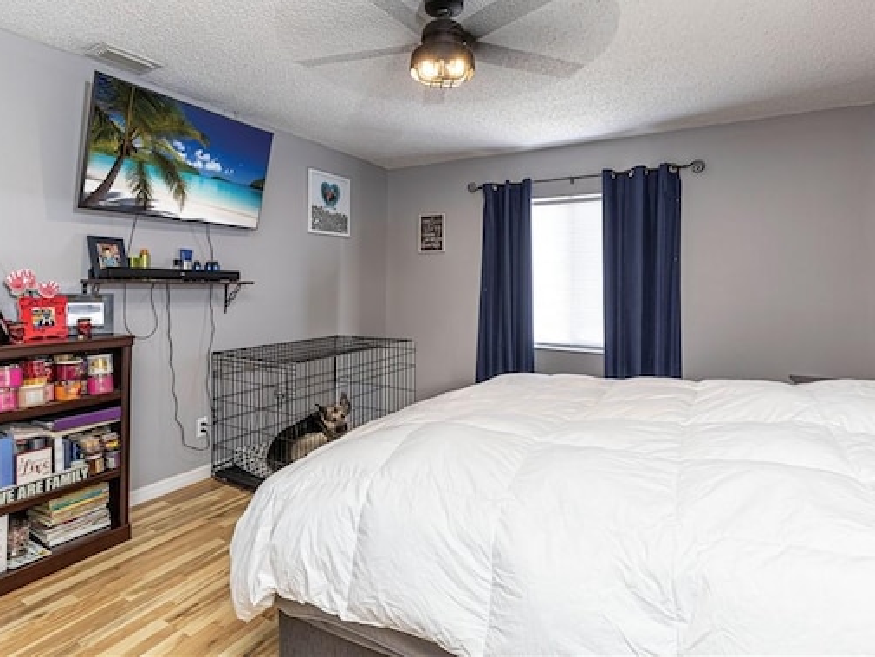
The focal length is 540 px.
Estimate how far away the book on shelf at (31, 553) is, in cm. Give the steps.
Edge pixels: (7, 568), (51, 551)
Real span ≈ 19.6 cm
Apparent span = √((51 - 7)² + (568 - 551)²) = 47 px
Depth = focal length · real span / apparent span = 540 · 19.6 / 47 = 225.2 cm
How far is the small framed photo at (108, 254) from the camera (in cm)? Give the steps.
Edge pixels: (88, 257), (129, 257)
Real span ≈ 20.6 cm
Apparent span = 129 - 88 = 41 px
Depth = focal length · real span / apparent span = 540 · 20.6 / 41 = 271.3 cm
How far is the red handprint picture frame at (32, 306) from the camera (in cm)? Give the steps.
Edge pixels: (28, 269), (28, 343)
Real span ≈ 32.3 cm
Apparent span = 343 - 269 = 74 px
Depth = focal length · real span / apparent span = 540 · 32.3 / 74 = 235.7 cm
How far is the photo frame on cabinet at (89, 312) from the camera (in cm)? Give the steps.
Edge pixels: (66, 314), (114, 314)
Real span ≈ 23.3 cm
Apparent span = 114 - 66 = 48 px
Depth = focal length · real span / apparent span = 540 · 23.3 / 48 = 262.1 cm
